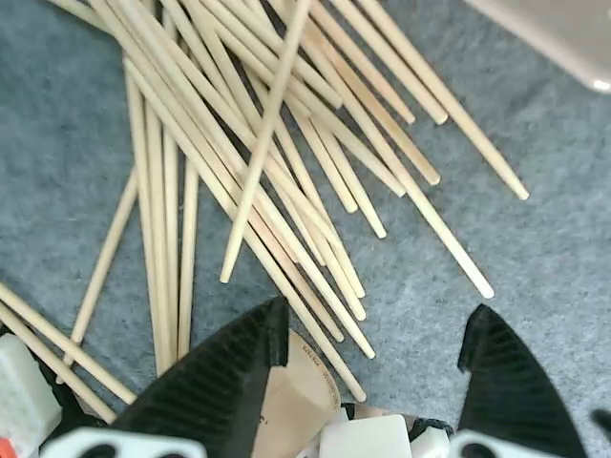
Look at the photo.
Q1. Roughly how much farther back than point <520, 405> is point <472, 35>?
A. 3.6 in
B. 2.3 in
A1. A

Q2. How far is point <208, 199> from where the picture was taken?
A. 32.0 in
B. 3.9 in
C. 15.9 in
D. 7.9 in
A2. D

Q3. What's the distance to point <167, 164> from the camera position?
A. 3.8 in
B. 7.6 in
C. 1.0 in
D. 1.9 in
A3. B

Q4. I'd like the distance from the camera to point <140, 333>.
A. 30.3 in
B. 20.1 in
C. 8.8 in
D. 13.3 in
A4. C

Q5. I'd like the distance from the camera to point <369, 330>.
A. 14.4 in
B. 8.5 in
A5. B

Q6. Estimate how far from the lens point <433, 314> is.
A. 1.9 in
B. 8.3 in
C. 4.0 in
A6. B

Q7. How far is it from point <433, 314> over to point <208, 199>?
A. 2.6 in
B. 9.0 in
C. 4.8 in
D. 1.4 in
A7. C

